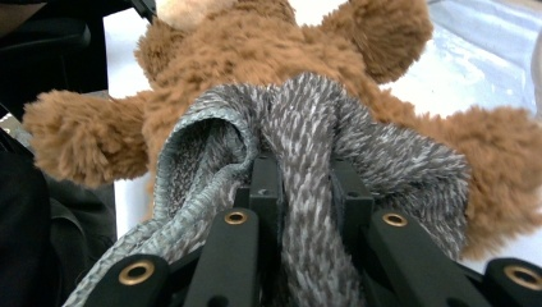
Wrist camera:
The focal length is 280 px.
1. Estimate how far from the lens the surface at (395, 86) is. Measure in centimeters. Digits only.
27.4
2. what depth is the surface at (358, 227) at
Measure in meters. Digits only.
0.072
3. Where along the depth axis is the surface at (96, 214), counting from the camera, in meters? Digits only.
0.337
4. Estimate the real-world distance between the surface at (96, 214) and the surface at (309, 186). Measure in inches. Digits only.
13.6
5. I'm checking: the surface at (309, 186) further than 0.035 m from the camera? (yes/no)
yes
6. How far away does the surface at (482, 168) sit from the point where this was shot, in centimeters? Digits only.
10.4
